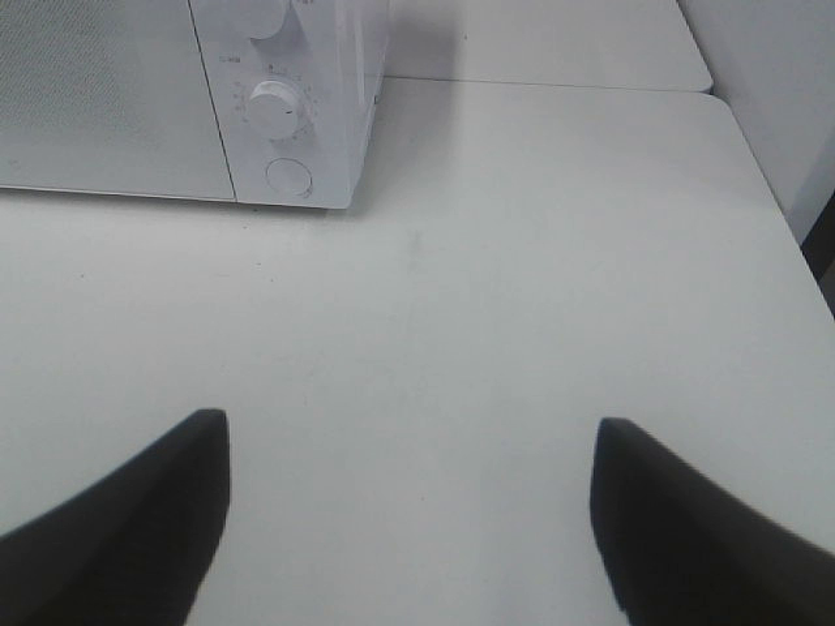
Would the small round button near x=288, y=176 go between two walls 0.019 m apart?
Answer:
no
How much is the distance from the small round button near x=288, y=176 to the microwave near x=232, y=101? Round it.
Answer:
0.07 m
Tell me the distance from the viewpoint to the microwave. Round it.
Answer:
0.45 m
